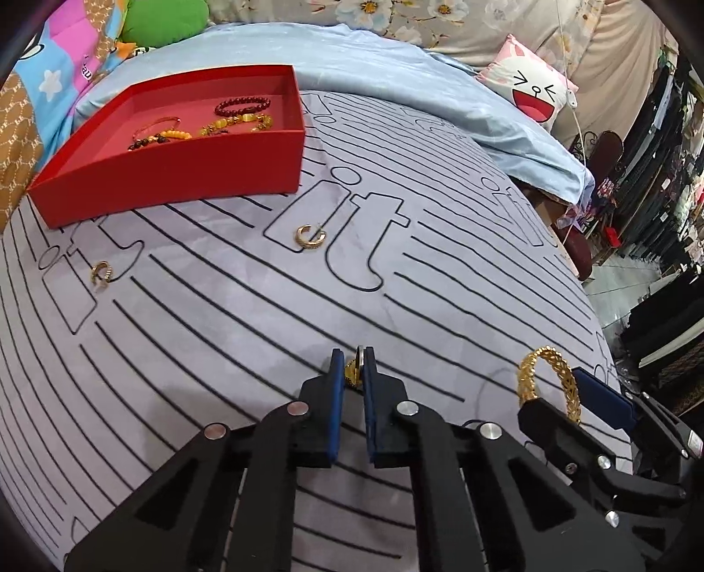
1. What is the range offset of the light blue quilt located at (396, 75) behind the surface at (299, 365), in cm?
by 26.5 cm
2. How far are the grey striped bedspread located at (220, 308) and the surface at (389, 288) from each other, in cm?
approx 9.7 cm
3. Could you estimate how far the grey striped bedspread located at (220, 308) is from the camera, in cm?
13.1 cm, roughly.
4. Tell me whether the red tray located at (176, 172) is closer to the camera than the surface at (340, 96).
Yes.
